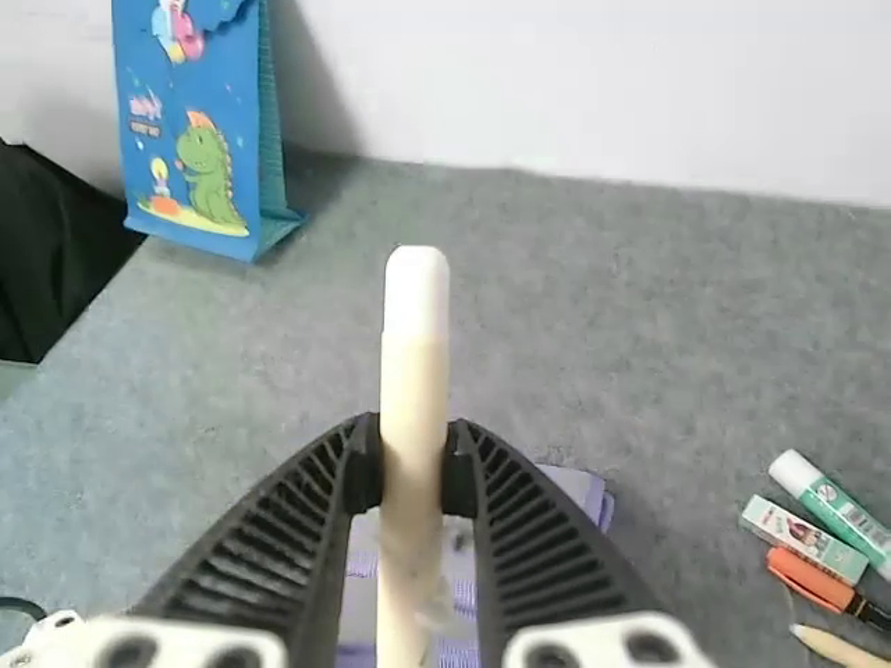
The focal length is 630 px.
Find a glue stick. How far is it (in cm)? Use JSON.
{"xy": [830, 508], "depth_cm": 33.1}
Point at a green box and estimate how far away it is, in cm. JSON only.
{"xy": [797, 536], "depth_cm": 32.9}
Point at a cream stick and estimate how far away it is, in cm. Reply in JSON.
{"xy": [414, 348], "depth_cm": 12.2}
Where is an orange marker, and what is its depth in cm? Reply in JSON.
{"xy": [822, 585], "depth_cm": 31.7}
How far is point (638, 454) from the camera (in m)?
0.40
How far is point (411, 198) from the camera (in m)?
0.61
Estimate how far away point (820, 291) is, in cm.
42.8
